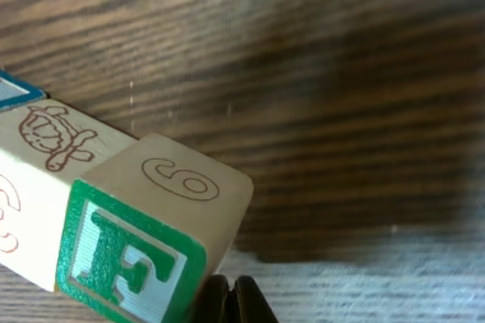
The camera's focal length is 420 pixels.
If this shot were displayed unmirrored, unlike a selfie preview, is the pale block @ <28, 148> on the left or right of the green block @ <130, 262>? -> left
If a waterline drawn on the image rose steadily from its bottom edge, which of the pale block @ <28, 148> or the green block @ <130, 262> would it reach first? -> the green block
